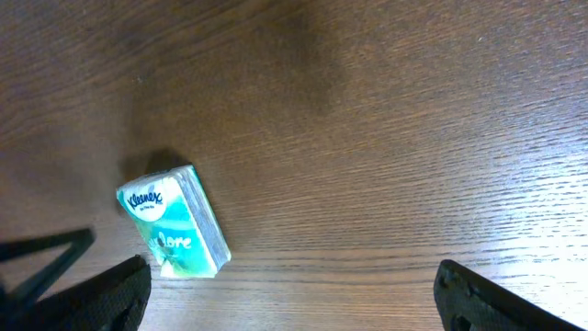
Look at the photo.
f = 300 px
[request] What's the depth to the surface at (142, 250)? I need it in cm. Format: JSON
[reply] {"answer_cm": 25.8}
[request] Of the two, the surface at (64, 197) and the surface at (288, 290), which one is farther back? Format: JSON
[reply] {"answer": "surface at (64, 197)"}
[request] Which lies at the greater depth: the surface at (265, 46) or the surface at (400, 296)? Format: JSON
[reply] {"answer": "surface at (400, 296)"}
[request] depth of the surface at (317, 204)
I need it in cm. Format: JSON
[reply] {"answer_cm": 18.3}
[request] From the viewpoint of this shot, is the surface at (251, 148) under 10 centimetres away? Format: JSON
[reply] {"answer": false}
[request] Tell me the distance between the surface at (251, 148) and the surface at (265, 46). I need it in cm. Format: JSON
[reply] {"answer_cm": 5.9}
